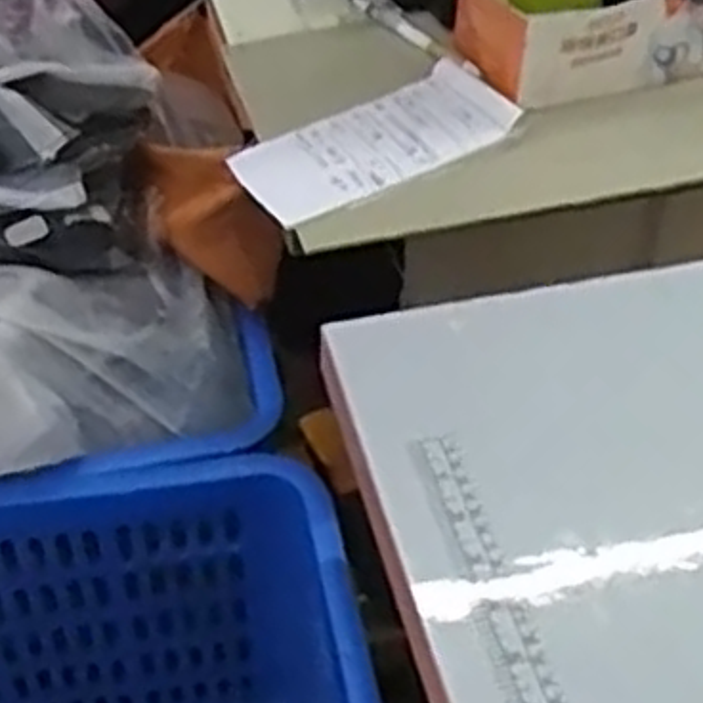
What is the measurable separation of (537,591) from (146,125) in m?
0.43

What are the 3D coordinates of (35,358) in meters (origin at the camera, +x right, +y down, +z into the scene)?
(-0.217, 0.005, 0.798)

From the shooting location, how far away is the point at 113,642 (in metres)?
0.90

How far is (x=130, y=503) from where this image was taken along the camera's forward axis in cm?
78.5

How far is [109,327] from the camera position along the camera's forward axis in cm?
81.6

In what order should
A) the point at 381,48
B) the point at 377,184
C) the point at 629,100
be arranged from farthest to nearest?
the point at 381,48 > the point at 629,100 > the point at 377,184

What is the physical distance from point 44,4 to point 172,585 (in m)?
0.43

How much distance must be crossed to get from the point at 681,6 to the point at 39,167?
449 mm

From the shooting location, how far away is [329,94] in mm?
919

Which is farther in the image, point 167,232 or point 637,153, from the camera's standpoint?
point 167,232

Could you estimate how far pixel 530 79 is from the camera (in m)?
0.79

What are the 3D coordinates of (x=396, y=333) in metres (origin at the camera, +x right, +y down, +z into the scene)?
(0.026, -0.011, 0.703)

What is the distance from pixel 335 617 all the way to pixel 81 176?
0.35 m

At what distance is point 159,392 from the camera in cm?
82.5

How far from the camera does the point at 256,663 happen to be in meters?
0.94

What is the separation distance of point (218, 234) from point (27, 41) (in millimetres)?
193

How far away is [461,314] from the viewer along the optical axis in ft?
2.36

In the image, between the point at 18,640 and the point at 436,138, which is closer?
the point at 436,138

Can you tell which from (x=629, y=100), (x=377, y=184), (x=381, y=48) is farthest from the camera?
(x=381, y=48)

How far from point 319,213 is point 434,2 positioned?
273 mm

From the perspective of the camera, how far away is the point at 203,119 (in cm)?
92.3

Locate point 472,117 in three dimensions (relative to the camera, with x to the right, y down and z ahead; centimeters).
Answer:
(7.8, -15.2, 76.4)

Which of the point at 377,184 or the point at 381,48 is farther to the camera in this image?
the point at 381,48
